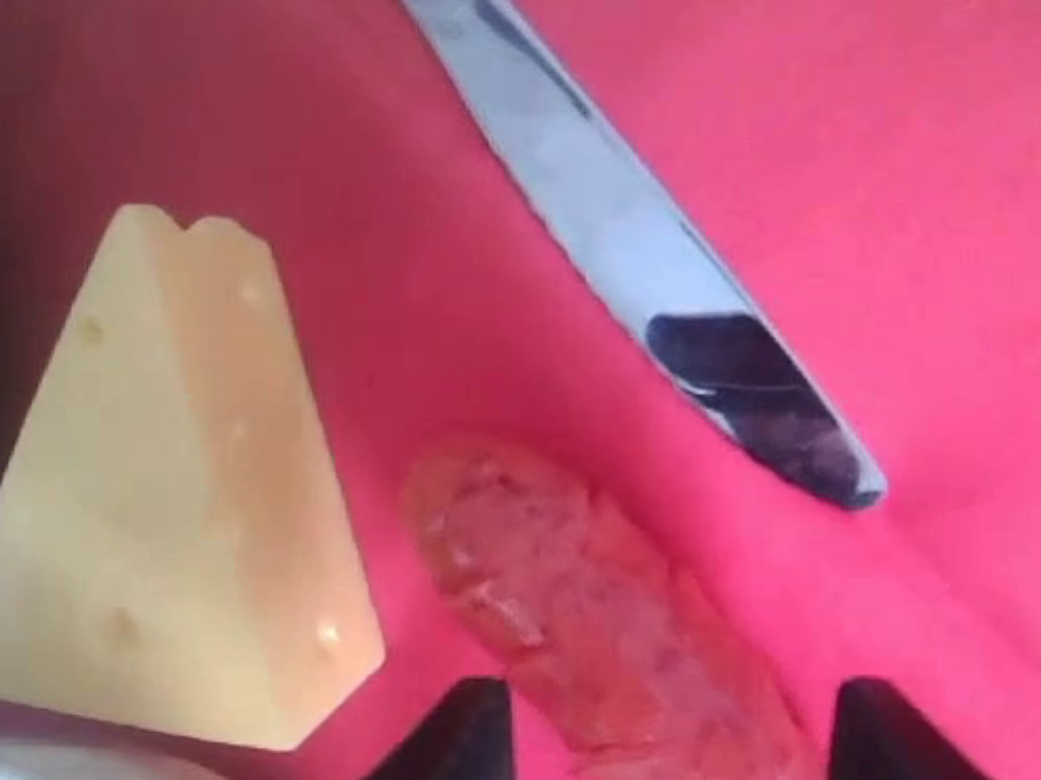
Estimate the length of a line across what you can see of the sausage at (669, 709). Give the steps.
Physical size ≈ 2.9 cm
Edge pixels: (577, 779), (753, 648)
Size in pixels = √((753 − 577)² + (779 − 648)²) = 219 px
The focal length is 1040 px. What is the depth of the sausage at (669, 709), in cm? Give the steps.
Depth = focal length × physical size ÷ size in pixels = 1040 × 2.9 ÷ 219 = 13.8 cm
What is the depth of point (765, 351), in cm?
14.8
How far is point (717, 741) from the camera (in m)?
0.133
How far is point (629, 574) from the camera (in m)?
0.138
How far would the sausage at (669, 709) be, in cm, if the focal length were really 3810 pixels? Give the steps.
Depth = focal length × physical size ÷ size in pixels = 3810 × 2.9 ÷ 219 = 50.5 cm
